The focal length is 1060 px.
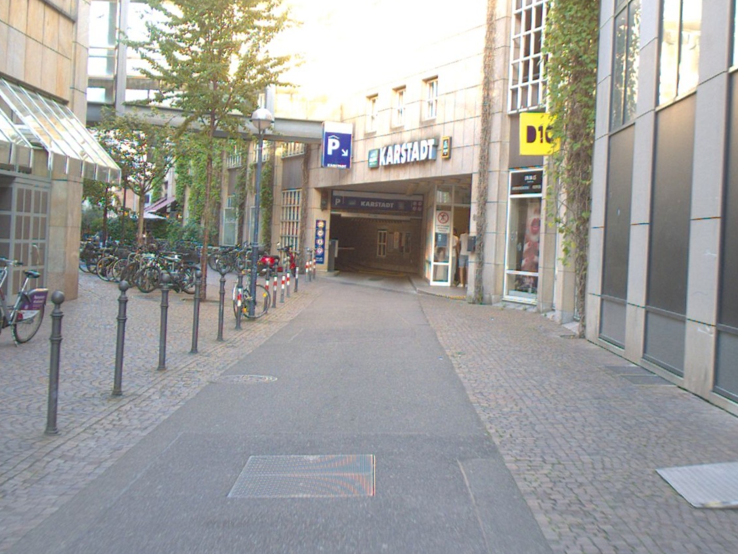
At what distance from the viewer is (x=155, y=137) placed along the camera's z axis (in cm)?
3316

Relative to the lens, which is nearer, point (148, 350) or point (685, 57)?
point (685, 57)

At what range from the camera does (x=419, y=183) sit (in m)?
33.8

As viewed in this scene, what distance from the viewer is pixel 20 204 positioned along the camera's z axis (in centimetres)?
1987

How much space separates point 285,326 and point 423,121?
512 inches

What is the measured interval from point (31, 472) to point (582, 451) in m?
3.88

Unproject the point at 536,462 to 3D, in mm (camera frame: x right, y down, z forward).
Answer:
(1178, 1244, 7474)

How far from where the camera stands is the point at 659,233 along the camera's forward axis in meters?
12.9

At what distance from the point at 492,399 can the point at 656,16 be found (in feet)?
19.0

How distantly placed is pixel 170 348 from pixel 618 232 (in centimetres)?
668

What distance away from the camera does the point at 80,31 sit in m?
21.8

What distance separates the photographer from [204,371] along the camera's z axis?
41.4 feet

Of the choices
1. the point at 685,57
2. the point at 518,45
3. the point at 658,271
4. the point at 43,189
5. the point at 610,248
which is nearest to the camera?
the point at 685,57

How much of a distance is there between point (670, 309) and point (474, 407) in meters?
3.53

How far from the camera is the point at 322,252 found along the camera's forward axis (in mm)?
41246

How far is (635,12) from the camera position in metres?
15.0

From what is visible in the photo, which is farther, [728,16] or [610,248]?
[610,248]

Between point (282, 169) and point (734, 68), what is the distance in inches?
1452

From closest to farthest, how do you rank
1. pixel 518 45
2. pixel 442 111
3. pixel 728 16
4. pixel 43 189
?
pixel 728 16 < pixel 43 189 < pixel 518 45 < pixel 442 111

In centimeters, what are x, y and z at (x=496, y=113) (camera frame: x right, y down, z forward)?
(326, -398, 2682)

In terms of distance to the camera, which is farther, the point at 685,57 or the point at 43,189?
the point at 43,189

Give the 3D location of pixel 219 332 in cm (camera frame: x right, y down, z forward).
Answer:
(-246, 87, 1767)

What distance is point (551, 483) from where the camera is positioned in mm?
6884
